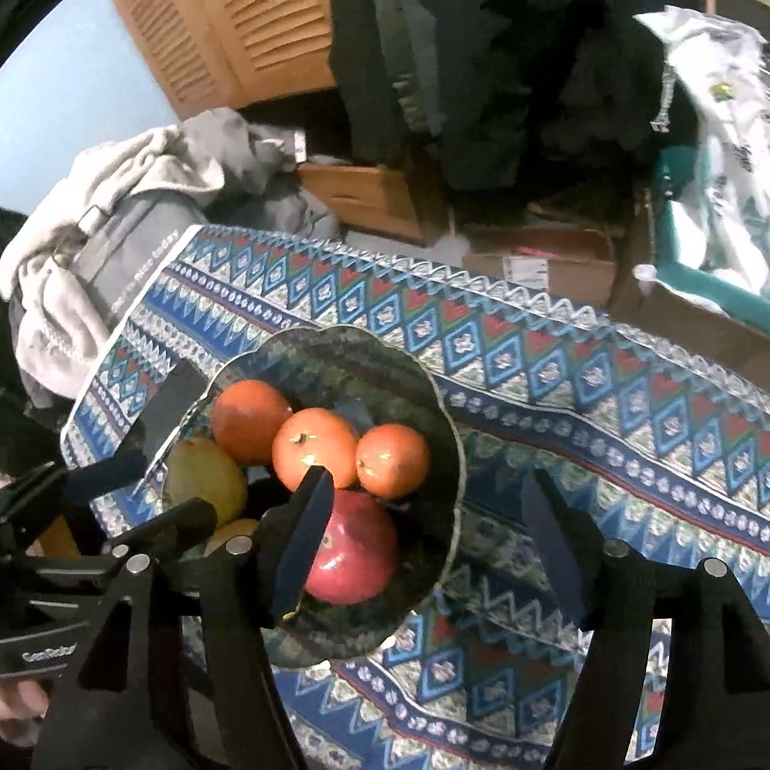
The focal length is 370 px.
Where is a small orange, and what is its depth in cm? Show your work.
Pixel: (390, 453)
Edge pixels: (392, 423), (392, 499)
Size in pixels = 499 - 423 = 76 px
Actual size ≈ 4.7 cm
Depth = focal length · actual size / size in pixels = 370 · 4.7 / 76 = 22.9 cm
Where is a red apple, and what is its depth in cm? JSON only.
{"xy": [358, 557], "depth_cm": 18.3}
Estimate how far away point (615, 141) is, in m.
0.346
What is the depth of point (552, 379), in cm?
24.5
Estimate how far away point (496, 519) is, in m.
0.208
